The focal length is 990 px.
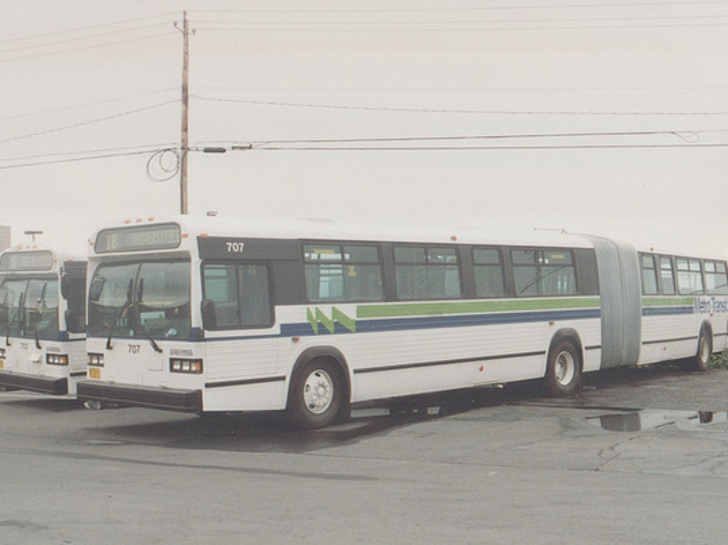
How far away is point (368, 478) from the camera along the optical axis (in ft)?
32.6

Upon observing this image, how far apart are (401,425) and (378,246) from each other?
2702 millimetres

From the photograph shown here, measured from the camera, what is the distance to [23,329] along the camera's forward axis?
55.2 feet

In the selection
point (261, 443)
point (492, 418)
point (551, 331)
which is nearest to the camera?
point (261, 443)

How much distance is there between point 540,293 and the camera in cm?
1814

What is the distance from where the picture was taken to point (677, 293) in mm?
23134

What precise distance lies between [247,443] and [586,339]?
342 inches

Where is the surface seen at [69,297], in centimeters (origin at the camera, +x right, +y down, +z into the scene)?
(-484, 41, 1631)

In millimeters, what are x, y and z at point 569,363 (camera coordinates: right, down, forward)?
(3880, 1723, 18779)

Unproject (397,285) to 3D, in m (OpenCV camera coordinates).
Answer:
(0.52, 0.20, 15.21)

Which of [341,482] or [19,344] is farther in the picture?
[19,344]

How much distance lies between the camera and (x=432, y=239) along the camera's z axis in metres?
16.0

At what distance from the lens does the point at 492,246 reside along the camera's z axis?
17.2m

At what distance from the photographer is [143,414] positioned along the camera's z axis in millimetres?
16207

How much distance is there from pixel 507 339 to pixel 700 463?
6.66 metres

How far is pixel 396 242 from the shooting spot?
15.3m

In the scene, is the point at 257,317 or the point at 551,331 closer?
the point at 257,317

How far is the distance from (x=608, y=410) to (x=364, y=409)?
4.08 m

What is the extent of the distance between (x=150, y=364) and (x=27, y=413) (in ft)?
15.8

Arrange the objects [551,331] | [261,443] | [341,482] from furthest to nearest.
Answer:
[551,331]
[261,443]
[341,482]

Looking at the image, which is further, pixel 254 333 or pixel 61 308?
pixel 61 308

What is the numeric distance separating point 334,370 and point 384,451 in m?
2.30

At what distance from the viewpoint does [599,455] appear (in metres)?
11.4
